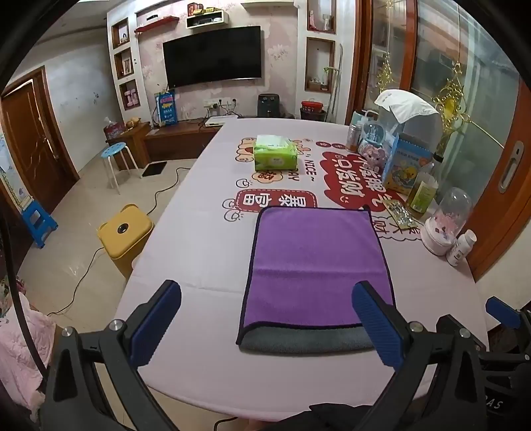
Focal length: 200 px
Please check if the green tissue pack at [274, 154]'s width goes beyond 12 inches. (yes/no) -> no
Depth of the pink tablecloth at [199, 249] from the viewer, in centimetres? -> Close to 42.8 centimetres.
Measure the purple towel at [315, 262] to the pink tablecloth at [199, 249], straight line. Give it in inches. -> About 9.7 inches.
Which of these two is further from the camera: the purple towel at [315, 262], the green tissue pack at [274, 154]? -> The green tissue pack is farther.
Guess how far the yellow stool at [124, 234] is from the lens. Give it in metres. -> The depth is 0.850 metres.
